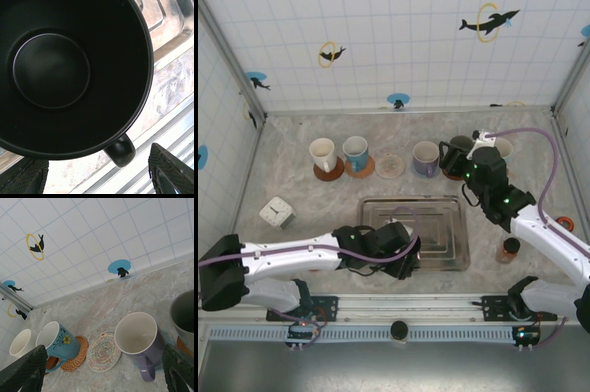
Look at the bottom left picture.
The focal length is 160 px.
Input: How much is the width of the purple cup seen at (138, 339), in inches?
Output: My estimate is 2.7 inches.
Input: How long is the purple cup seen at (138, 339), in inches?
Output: 4.4 inches.
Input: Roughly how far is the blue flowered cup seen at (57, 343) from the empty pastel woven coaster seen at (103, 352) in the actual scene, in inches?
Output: They're about 4.7 inches apart.
